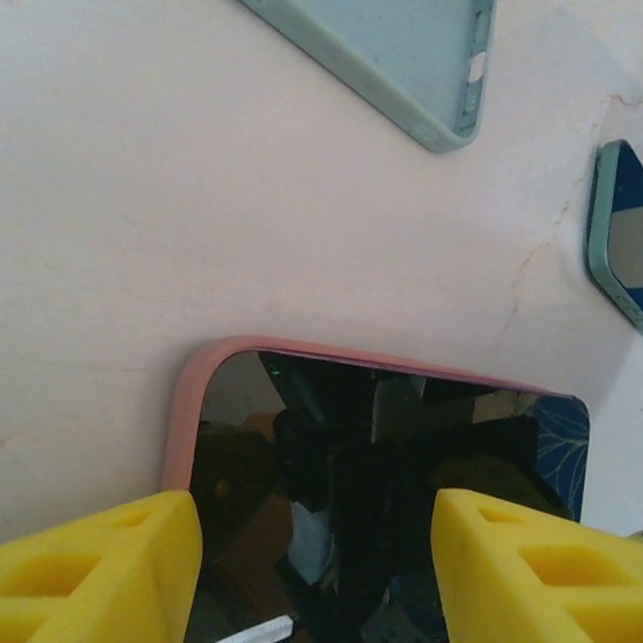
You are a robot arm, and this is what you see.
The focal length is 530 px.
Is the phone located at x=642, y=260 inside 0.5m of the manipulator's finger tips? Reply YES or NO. YES
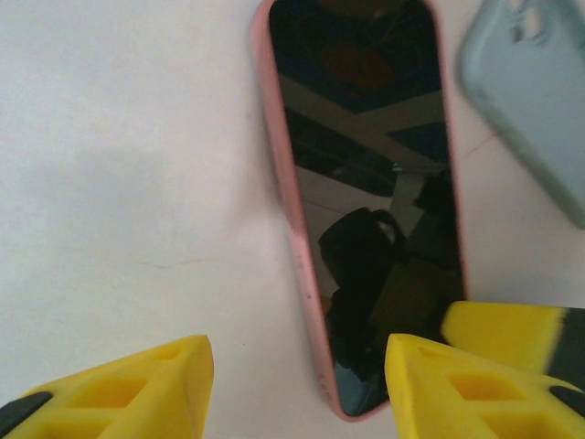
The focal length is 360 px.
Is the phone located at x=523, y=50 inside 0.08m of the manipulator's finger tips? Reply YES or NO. NO
